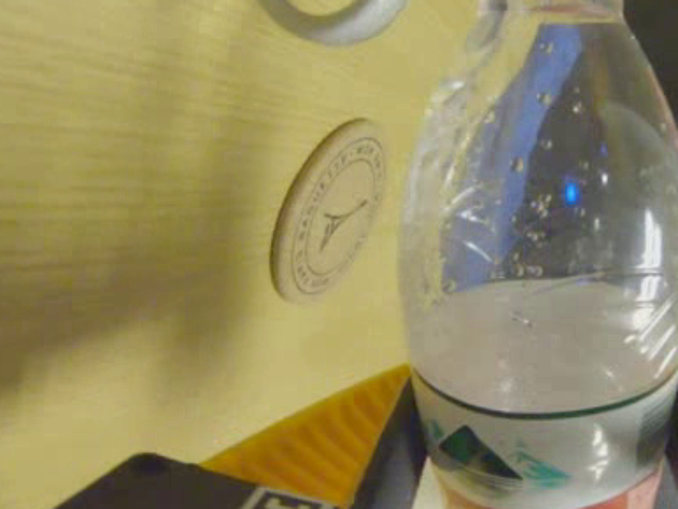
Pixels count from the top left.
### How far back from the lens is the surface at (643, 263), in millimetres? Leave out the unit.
92

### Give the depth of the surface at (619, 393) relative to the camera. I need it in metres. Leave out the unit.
0.100

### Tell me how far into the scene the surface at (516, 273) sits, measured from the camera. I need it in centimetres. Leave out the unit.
9.8

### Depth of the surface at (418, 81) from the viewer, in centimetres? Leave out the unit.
30.7

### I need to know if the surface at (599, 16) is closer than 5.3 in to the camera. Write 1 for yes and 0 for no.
1

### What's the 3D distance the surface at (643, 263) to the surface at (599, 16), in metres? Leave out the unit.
0.054

